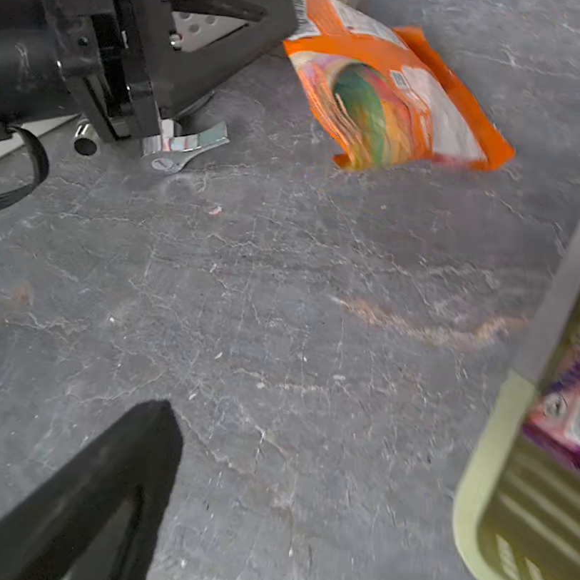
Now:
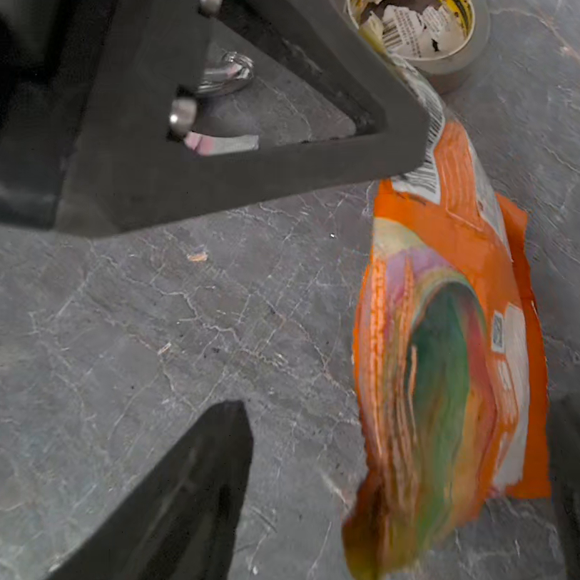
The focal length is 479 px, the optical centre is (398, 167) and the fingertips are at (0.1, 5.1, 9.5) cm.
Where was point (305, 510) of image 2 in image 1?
[325, 318]
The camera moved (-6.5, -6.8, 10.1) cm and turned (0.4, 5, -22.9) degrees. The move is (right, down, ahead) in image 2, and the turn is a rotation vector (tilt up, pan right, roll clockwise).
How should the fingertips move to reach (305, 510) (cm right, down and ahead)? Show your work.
In image 1: (325, 318)
Lens distortion: small
Without the rotation = (325, 318) rotated by (-0.4, -5, 22.9) degrees = (227, 275)
Parallax in y = 275 - 510 = -235 px
Pixels from centre = 275 - 167 = 108 px
Depth = (focal length × move down - pixels from centre × move ahead) / parallax = (479 × (-6.8) - 108 × 10.1) / (-235) = (-3257.2 - 1090.8) / (-235) = -4348 / (-235) = 18.5 cm
Right of the camera ≈ -3.6 cm
Down from the camera ≈ 12.4 cm
Offset = (right, down, depth) - fingertips = (-3.6, 12.4, 18.5) - (0.1, 5.1, 9.5) = (-3.7, 7.3, 9.0) cm
Between the fingers? no
